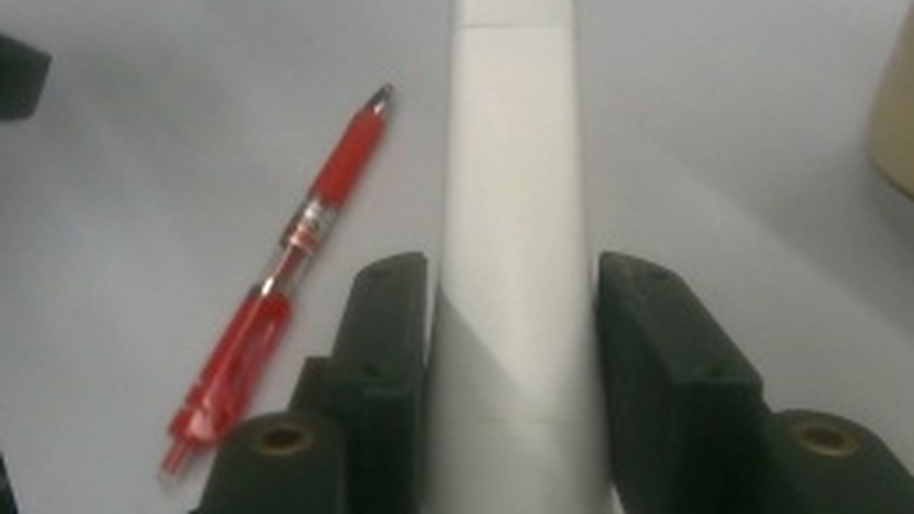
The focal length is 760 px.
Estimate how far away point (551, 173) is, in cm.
8.8
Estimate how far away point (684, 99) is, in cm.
25.3
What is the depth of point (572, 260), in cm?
8.4
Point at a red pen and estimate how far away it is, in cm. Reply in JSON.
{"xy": [225, 382], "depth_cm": 21.2}
